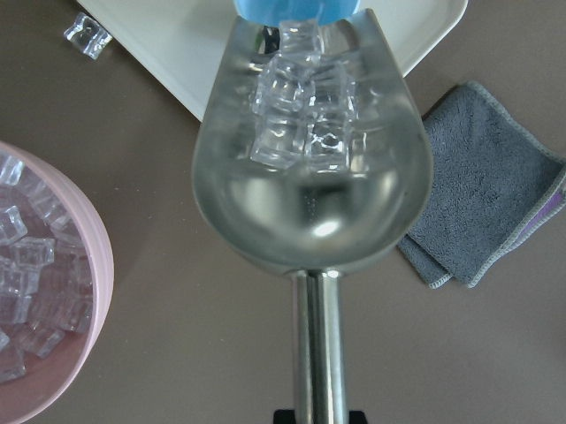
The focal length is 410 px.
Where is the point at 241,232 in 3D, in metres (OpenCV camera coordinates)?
(-0.013, 0.007, 0.130)

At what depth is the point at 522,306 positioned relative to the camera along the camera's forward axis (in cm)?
34.4

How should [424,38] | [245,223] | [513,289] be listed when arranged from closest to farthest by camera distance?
[245,223], [424,38], [513,289]

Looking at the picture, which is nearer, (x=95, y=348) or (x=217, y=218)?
(x=217, y=218)

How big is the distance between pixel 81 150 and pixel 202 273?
0.142 meters

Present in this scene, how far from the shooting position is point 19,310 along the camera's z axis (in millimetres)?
314

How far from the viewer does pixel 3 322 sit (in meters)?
0.312

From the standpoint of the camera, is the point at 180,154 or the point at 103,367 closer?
the point at 180,154

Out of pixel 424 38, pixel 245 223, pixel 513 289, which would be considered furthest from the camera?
pixel 513 289

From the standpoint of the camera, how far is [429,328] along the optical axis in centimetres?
34.8

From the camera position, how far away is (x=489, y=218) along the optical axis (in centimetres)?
32.9

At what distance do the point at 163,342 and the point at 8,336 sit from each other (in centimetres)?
11.6

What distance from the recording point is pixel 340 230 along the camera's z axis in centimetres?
12.8

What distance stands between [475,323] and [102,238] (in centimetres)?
30.5

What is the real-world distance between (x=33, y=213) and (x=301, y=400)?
288 mm

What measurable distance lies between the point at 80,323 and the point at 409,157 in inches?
11.31

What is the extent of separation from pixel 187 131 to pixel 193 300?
0.143 m

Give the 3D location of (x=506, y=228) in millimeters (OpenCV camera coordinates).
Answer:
(179, 14, 329)

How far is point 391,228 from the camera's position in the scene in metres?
0.133

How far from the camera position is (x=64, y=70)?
331 mm

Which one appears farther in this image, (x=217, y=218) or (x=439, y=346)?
(x=439, y=346)

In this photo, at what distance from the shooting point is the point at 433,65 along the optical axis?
1.068 ft

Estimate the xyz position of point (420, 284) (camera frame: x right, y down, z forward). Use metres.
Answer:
(0.115, 0.063, 0.344)
